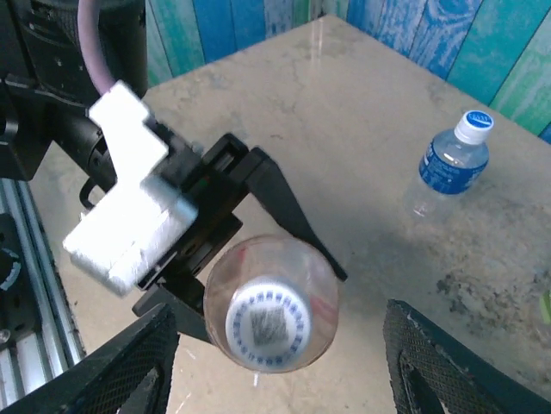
Query: Tell me whether the blue label near (450, 180) sits left of the fingers. Return a boolean.
Result: false
Query: how much do we shift the wrist sideways to center the fingers on the white bottle cap near (269, 319)
Result: left by 4 mm
